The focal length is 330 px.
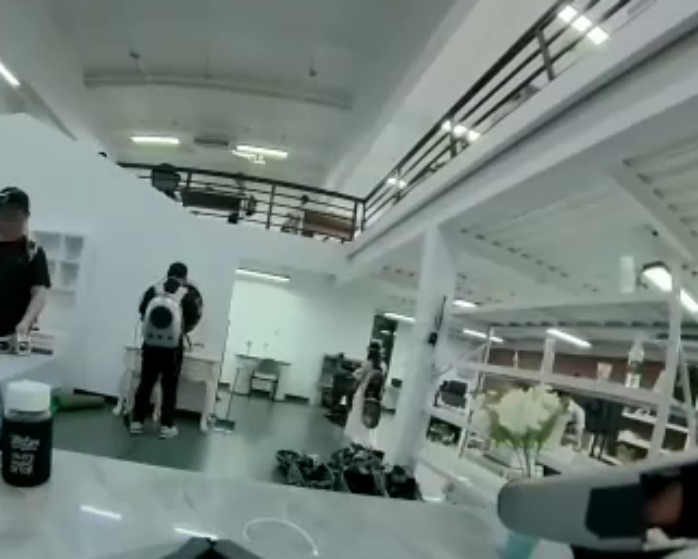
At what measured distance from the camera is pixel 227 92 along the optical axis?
6.535 metres

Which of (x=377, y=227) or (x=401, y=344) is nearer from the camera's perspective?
(x=377, y=227)

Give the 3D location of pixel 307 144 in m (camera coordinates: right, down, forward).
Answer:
(-0.842, -3.280, 8.263)

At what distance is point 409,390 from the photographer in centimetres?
296.4

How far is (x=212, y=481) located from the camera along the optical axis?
489mm

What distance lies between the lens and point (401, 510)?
0.599 metres

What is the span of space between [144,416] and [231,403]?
2.126 m

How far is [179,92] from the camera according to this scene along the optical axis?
627.3cm

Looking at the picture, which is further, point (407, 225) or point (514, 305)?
point (407, 225)

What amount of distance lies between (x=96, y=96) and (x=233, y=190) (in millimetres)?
4134

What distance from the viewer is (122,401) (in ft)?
8.335

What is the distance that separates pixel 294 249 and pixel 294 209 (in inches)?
30.69

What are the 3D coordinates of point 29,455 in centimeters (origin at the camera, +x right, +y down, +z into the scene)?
(-42.8, 22.6, 26.0)

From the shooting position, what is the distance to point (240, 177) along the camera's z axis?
18.108ft

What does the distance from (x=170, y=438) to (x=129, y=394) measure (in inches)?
29.11

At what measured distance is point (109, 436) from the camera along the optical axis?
6.343ft

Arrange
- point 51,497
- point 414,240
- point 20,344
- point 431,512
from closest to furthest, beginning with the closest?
point 51,497
point 431,512
point 20,344
point 414,240

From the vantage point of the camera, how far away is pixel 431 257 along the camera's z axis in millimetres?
3339

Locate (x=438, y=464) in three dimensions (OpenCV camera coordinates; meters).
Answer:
(0.810, 1.411, 2.513)

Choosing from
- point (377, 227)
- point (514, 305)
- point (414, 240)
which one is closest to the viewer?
point (514, 305)

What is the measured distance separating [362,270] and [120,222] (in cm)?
359.7

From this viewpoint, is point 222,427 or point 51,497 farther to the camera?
point 222,427

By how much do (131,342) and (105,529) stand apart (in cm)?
337.5
